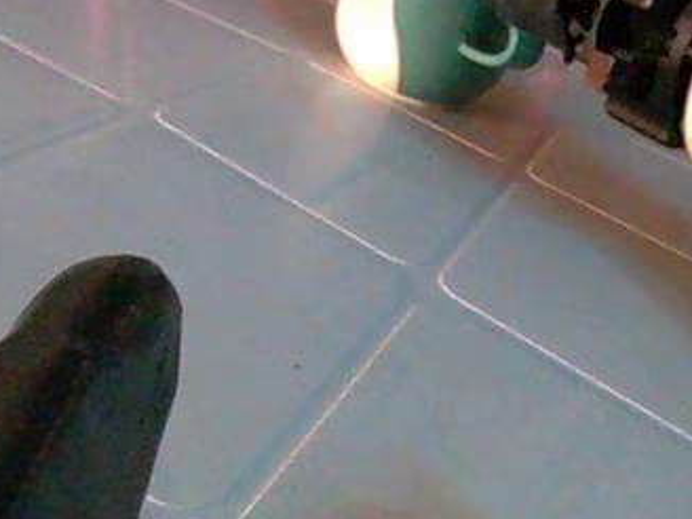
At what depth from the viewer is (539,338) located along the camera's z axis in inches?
8.52

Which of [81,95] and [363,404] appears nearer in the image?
[363,404]

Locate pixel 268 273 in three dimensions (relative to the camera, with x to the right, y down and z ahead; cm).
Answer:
(-1.8, 0.3, 21.0)

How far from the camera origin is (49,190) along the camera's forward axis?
8.53 inches

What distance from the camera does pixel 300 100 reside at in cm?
32.0

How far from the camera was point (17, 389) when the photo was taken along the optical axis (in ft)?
0.23

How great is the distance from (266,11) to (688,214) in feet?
0.71

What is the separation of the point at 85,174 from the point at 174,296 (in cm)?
14.0

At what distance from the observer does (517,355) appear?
20.7 cm

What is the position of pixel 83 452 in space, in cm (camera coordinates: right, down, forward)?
(-2.2, 1.6, 7.3)

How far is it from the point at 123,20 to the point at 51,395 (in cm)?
30.1

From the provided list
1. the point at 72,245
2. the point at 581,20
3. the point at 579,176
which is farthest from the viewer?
the point at 579,176

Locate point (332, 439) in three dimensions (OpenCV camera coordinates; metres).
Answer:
(-0.002, 0.035, 0.165)

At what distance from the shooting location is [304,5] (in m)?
0.44

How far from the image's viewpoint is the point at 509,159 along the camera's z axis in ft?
1.06

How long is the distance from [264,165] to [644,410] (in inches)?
5.16

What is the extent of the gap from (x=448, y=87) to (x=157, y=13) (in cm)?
12.8

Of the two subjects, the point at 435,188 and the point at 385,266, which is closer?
the point at 385,266

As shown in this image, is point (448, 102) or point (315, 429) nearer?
point (315, 429)

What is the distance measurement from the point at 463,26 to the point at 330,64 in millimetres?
66

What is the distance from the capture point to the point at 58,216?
0.21 meters

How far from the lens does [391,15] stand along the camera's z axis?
1.070ft

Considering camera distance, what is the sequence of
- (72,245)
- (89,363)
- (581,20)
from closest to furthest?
1. (89,363)
2. (72,245)
3. (581,20)
